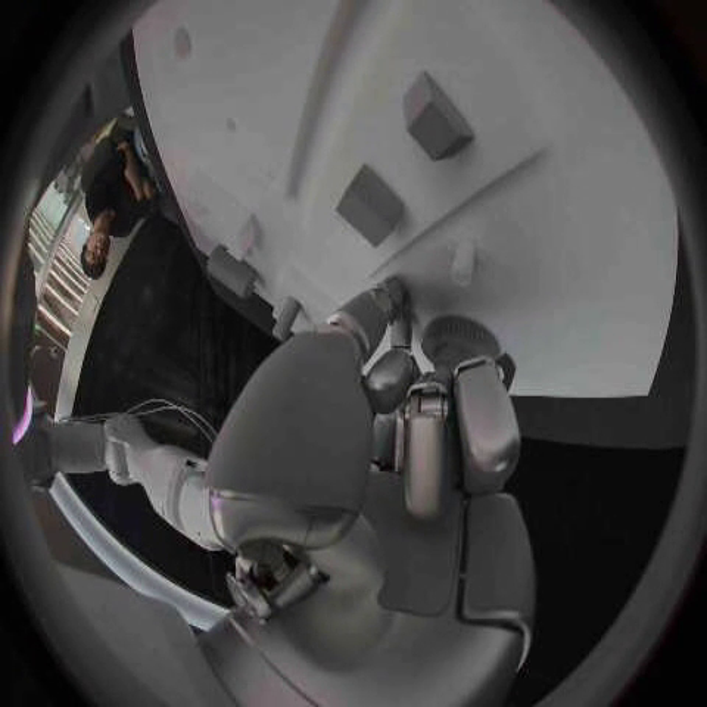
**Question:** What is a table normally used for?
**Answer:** Holding objects on a flat surface

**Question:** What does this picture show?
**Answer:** A fisheye view of a grey robot's body and arm beside a pale table with several blocky objects on it.

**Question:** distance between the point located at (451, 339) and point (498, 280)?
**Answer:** 47 mm

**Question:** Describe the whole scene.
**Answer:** A grey robot with jointed arms is seen through a round fisheye lens, next to a pale table. Grey blocks and a few other small objects rest on the table. A person in dark clothing is visible in the background at the left.

